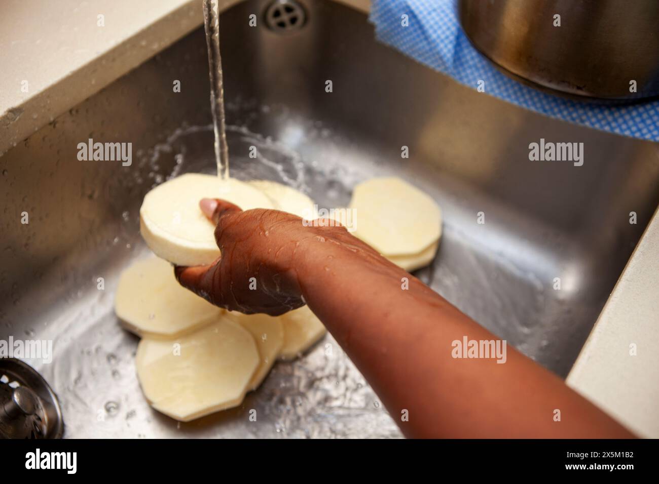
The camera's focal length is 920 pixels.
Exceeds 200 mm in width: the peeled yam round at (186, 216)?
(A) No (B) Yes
A
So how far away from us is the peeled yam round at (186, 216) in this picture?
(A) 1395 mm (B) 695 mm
B
